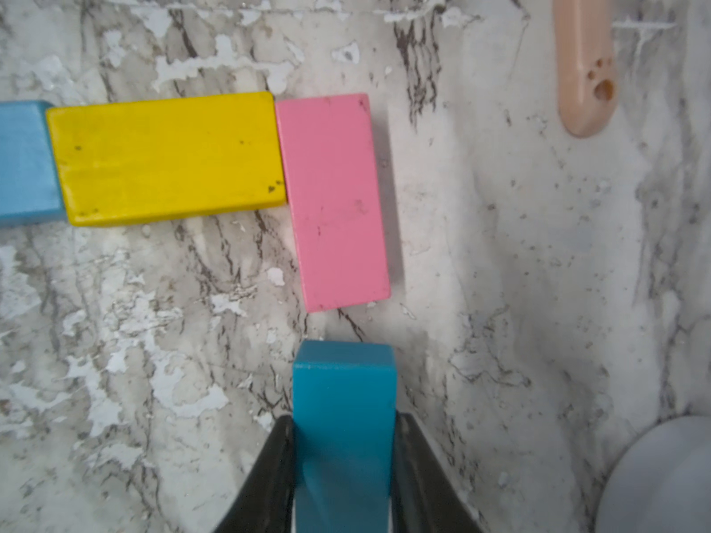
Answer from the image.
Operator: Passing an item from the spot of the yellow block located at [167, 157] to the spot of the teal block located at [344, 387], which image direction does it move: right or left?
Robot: right
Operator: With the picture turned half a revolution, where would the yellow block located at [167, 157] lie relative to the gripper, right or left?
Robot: right
